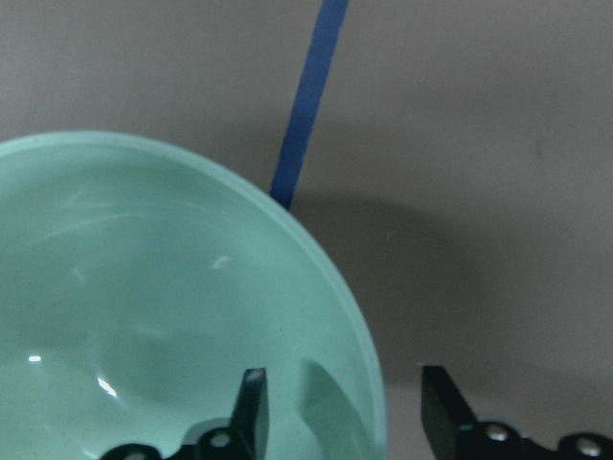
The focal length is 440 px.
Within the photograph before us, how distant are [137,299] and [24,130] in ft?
0.270

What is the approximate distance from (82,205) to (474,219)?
0.144 metres

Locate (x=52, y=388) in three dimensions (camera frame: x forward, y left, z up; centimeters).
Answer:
(17.7, 10.3, -6.3)

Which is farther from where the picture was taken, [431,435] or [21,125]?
[21,125]

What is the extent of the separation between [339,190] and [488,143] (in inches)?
2.32

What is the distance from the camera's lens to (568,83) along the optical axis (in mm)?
164

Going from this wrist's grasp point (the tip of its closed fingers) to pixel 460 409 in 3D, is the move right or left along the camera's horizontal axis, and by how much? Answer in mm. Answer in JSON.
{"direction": "right", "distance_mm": 30}

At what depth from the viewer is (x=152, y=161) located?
14.4 cm

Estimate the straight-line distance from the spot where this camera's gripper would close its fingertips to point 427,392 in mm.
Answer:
30

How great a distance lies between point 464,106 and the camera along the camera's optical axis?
16.7 cm

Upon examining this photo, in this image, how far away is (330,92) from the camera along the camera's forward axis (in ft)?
0.557

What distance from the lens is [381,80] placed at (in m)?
0.168

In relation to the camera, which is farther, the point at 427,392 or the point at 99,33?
the point at 99,33

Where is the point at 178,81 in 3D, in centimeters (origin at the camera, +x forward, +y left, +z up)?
(17.3, 5.1, 5.8)

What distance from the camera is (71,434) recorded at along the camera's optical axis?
0.584 feet

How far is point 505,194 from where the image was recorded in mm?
170

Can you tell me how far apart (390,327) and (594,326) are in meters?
0.079

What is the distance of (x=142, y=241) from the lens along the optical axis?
0.169 metres

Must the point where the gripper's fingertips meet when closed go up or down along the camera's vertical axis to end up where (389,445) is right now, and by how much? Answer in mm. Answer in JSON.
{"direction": "down", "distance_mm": 31}

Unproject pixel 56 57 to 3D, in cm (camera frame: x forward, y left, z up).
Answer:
(17.4, 9.9, 6.9)

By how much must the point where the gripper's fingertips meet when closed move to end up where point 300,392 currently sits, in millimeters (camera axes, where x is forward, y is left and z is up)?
(12, 16, -5)

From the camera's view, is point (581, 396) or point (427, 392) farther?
point (581, 396)

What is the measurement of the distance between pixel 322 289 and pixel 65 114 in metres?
0.123

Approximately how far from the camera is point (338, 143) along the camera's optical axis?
172mm

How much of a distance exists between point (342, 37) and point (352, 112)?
28 mm
